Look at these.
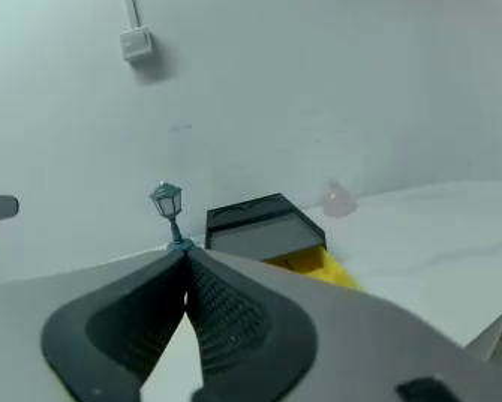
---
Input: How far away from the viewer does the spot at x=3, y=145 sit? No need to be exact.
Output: About 49 cm.
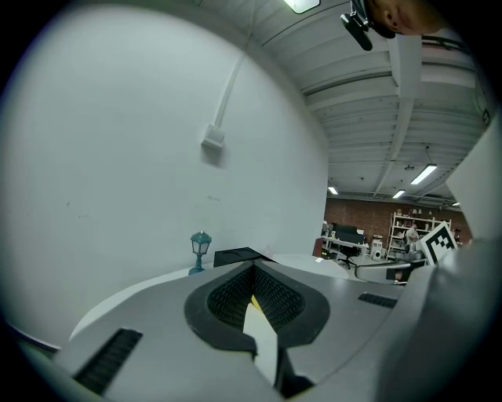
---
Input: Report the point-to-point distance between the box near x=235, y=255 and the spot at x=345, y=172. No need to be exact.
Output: The distance is about 430 cm.
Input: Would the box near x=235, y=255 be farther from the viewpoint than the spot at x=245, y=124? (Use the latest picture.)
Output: No.
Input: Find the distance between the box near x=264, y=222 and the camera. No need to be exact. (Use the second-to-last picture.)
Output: 52 cm or so.
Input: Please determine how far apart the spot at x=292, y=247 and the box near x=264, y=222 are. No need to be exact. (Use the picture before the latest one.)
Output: I get 12 cm.
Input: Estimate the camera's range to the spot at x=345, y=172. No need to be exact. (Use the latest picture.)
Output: 318 cm from the camera.
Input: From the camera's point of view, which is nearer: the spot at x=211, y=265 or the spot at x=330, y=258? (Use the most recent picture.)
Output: The spot at x=211, y=265 is nearer the lens.
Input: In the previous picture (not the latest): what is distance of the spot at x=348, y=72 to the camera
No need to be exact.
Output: Approximately 62 cm.
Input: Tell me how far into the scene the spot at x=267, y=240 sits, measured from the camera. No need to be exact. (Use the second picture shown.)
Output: Maybe 82 cm.
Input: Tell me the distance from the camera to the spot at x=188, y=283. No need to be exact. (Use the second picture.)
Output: The camera is 6 cm from the spot at x=188, y=283.
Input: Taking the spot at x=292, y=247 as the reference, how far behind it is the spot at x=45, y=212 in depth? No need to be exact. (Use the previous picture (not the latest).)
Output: The spot at x=45, y=212 sits 17 cm further back.
